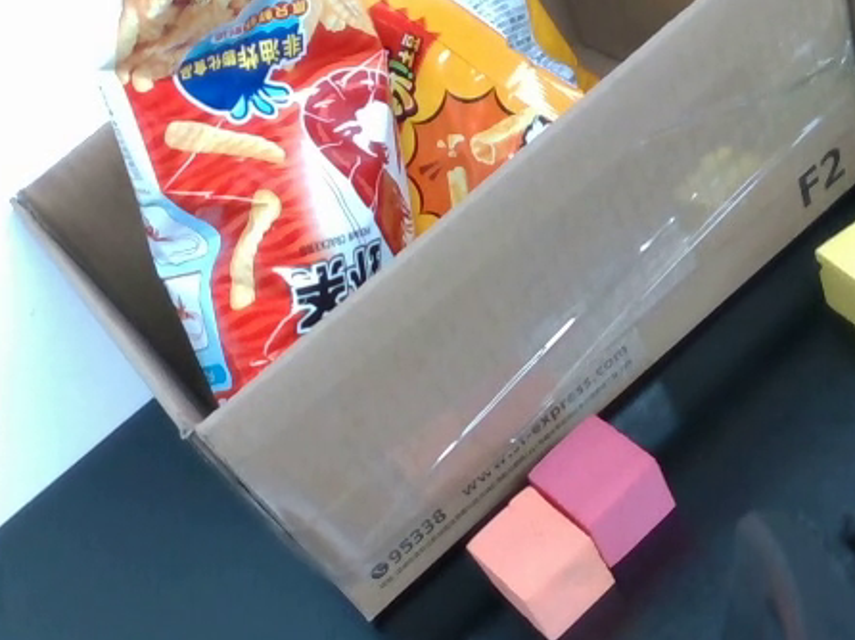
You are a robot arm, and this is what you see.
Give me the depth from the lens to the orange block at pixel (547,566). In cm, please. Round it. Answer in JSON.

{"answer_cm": 44}

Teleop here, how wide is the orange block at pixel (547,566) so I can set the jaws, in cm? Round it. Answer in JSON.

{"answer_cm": 5}

